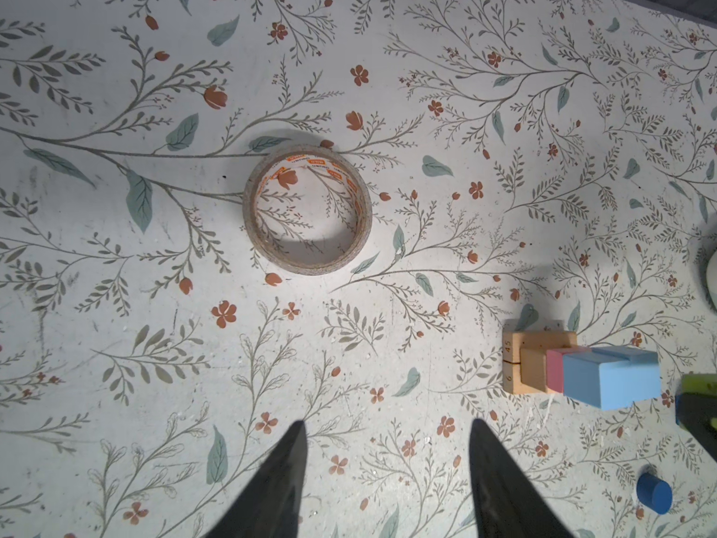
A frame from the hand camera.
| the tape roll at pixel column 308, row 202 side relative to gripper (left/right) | Left |
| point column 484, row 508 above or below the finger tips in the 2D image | Below |
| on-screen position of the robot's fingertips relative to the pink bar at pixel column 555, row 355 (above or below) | Below |
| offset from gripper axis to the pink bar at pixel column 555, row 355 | Right 13 cm, then down 8 cm |
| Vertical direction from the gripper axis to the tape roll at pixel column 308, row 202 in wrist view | Up |
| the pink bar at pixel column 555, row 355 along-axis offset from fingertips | 12 cm |
